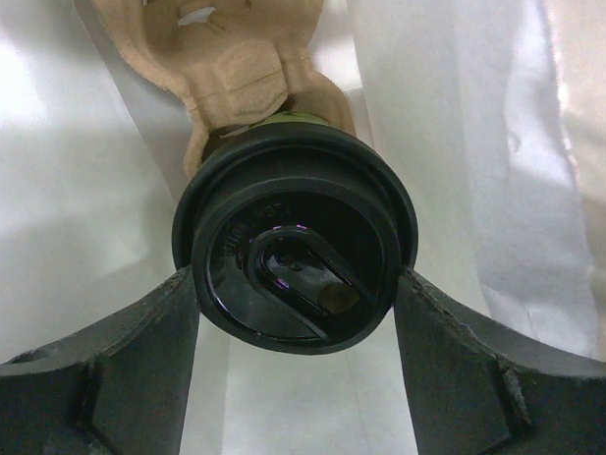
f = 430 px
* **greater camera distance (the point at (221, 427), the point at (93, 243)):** The point at (221, 427).
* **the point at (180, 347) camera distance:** 4.5 inches.
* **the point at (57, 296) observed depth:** 9.2 inches.
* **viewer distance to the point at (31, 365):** 2.7 inches.
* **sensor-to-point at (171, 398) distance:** 4.2 inches.
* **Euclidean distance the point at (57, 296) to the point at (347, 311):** 6.9 inches.
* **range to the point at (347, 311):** 5.8 inches.
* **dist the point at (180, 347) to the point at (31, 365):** 1.9 inches.
